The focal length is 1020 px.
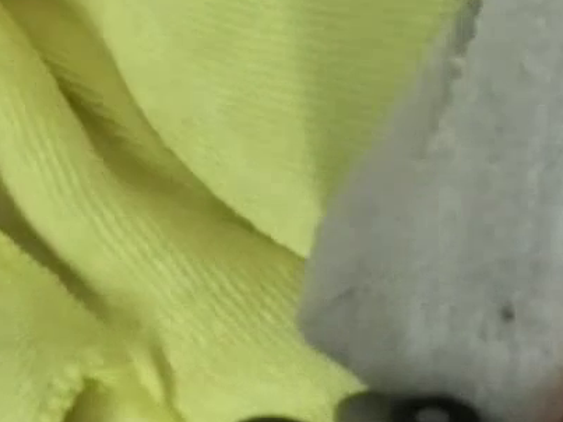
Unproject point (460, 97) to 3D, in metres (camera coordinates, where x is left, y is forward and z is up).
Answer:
(-0.023, 0.133, 0.015)

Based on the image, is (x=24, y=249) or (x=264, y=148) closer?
(x=264, y=148)

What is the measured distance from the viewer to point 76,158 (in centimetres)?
17.4

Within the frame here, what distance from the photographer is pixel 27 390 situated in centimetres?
16.9

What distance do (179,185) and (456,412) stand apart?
0.066 m

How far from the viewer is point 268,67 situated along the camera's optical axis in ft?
0.501

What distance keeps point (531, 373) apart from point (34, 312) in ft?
0.289

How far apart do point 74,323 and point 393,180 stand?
67 mm

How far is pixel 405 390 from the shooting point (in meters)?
0.137

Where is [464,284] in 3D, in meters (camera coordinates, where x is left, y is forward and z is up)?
(-0.024, 0.133, -0.010)

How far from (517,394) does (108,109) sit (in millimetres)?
86

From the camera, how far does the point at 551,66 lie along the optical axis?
0.420 ft

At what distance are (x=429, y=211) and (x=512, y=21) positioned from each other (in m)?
0.027

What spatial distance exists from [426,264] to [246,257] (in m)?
0.042

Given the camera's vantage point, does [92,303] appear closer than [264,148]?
No

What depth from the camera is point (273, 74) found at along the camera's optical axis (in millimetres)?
153

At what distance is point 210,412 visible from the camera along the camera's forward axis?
17.2cm

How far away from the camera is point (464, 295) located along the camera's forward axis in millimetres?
133

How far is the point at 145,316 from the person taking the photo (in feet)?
0.561

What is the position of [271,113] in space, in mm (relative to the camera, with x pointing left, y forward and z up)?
(1, 155, 15)
